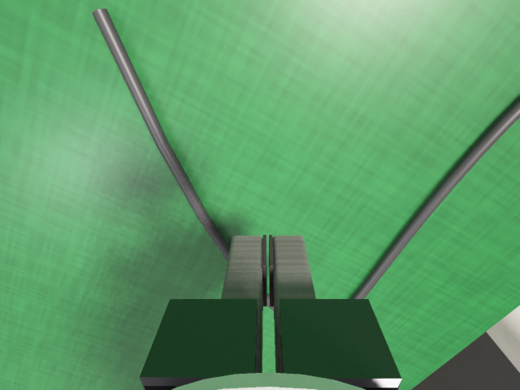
Measured against the claw, the spot at <309, 18> lies right.
Measured against the claw, the spot at <118, 341> lies left.
Measured against the claw, the spot at <403, 193> lies right.
